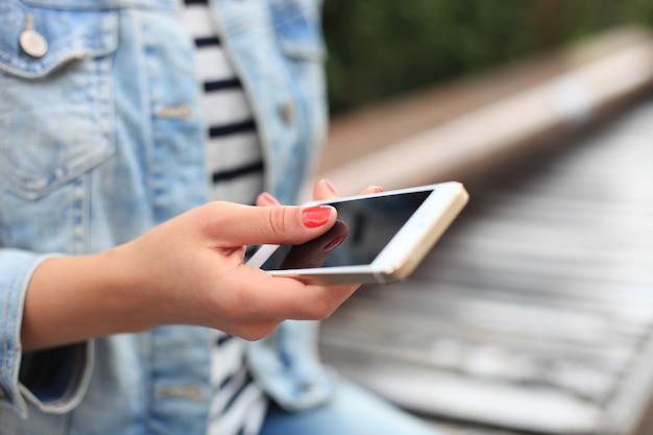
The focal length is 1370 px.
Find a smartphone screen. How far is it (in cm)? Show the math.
Pixel: (353, 233)
Edges: (263, 268), (430, 193)
Apparent size = √((430 - 263)² + (268 - 193)²) = 183 px
True size ≈ 9.1 cm
Distance from the camera = focal length · true size / apparent size = 1370 · 9.1 / 183 = 68.1 cm
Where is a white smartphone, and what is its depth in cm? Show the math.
Pixel: (370, 238)
Edges: (249, 265), (466, 202)
Apparent size = √((466 - 249)² + (265 - 202)²) = 226 px
True size ≈ 11.0 cm
Distance from the camera = focal length · true size / apparent size = 1370 · 11.0 / 226 = 66.7 cm
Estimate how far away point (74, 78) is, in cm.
78.6
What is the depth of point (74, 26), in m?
0.793
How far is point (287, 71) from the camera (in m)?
0.930
